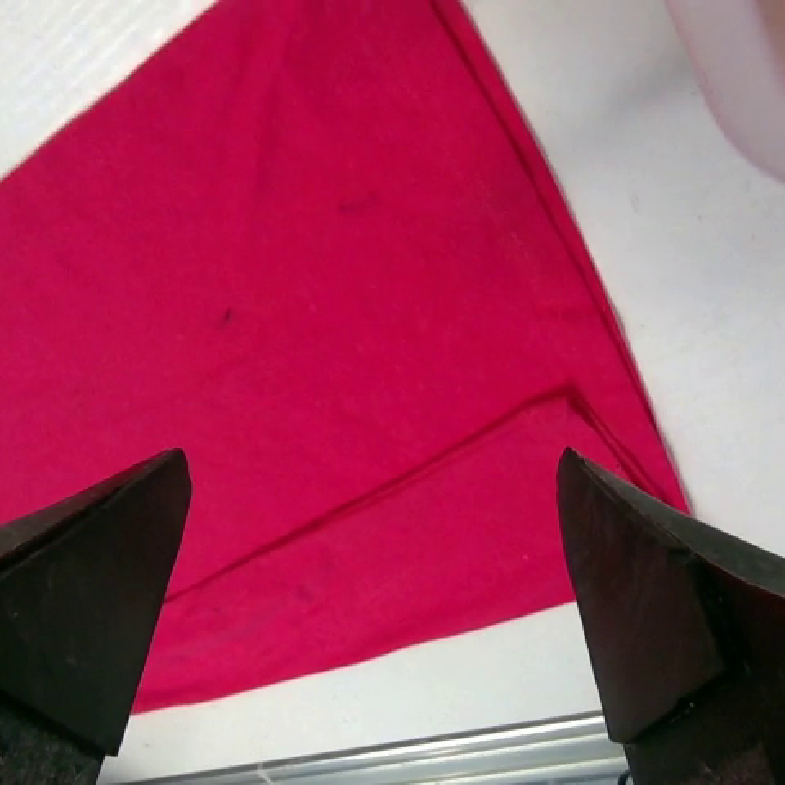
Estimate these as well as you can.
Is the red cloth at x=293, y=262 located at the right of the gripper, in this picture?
No.
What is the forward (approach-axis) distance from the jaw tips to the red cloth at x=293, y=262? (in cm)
Around 13.6 cm.
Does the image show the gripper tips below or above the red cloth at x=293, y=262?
Below.
